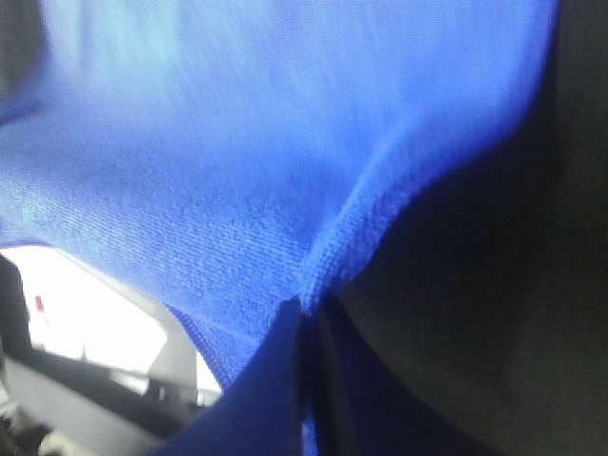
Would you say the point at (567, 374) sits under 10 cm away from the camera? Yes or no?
no

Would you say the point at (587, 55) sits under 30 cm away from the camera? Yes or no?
yes

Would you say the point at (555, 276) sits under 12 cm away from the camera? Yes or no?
no

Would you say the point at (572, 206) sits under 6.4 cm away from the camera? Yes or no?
no

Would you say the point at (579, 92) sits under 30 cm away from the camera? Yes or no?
yes

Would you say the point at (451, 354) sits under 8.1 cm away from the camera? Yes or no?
no

